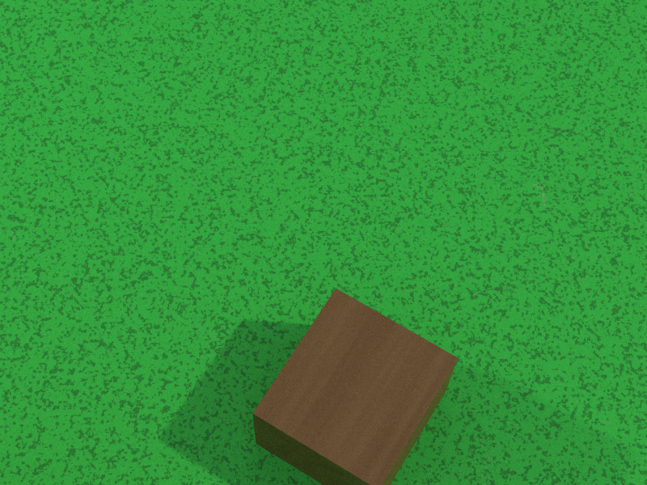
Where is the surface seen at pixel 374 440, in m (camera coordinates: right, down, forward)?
(0.013, 0.051, 0.301)

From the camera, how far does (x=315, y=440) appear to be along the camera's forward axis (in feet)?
0.986

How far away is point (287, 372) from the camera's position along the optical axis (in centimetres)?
30.8

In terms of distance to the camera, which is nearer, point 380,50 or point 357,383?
point 357,383

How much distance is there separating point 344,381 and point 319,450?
2.0cm

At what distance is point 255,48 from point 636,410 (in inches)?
6.56

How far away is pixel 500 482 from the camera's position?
0.326 metres

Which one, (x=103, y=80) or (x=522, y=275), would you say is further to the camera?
(x=103, y=80)

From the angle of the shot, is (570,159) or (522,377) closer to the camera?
(522,377)

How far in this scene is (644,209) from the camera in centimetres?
36.4

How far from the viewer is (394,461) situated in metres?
0.299

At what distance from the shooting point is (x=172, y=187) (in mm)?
363

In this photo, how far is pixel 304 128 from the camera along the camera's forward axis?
0.374 m

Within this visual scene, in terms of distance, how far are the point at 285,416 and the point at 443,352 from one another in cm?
4.5

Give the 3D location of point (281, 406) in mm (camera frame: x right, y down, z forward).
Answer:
(-11, 43, 304)

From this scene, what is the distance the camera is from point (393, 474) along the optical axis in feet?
1.030
